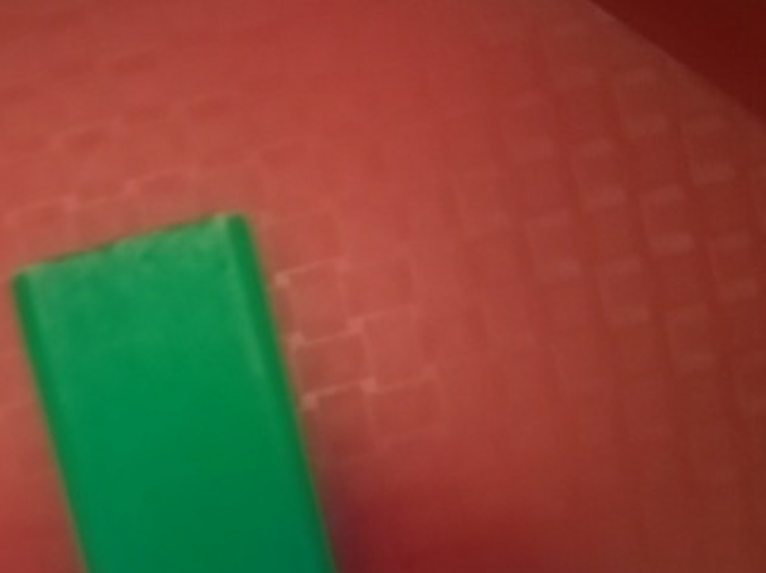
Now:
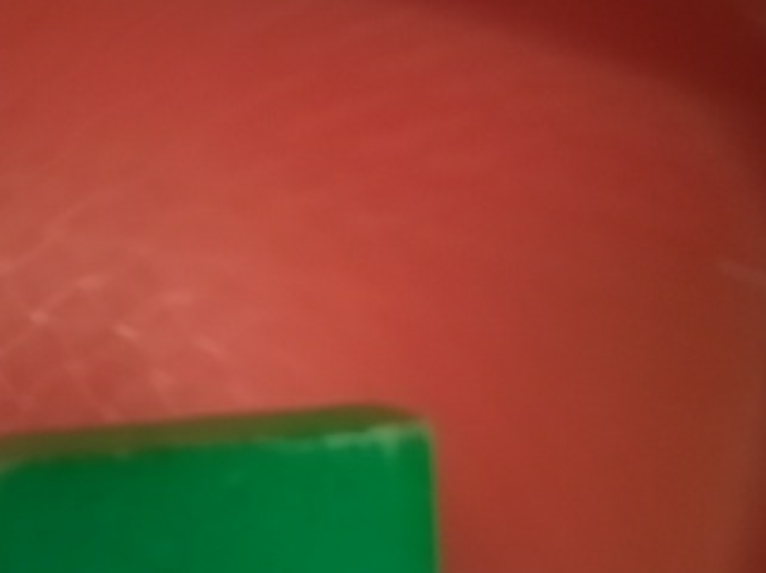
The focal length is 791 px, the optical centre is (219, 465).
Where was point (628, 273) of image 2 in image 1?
out of view
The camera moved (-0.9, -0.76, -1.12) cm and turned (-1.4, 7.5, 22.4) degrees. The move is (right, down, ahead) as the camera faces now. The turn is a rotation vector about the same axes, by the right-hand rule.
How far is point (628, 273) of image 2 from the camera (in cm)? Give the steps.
Match in image 1: out of view, so can't triangulate
Estimated depth ≈ 11.5 cm
